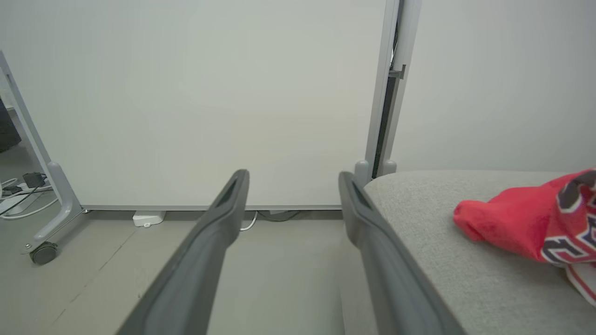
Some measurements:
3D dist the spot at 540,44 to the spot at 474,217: 60.2 cm
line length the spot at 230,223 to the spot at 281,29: 54.3 cm
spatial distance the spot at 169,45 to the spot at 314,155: 45.5 cm
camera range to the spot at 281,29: 51.0 cm
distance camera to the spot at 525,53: 51.4 cm
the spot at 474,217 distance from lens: 22.4 cm
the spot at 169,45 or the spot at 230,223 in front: the spot at 230,223
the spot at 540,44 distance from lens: 50.3 cm
